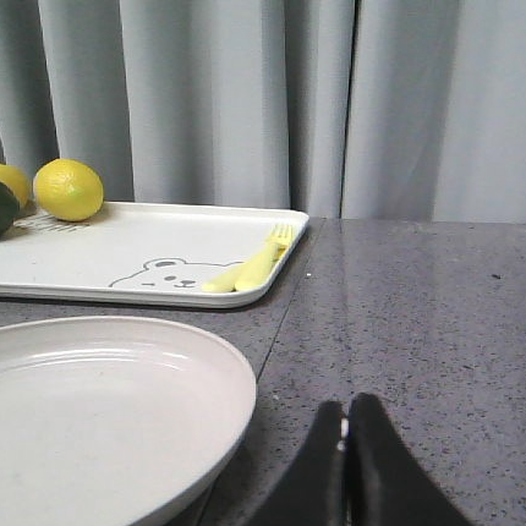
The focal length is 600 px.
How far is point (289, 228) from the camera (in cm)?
61.0
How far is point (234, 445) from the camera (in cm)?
24.2
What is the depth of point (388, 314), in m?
0.44
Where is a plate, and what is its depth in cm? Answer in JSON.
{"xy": [99, 421], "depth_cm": 30.5}
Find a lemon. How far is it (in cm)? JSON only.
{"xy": [67, 188], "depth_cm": 62.2}
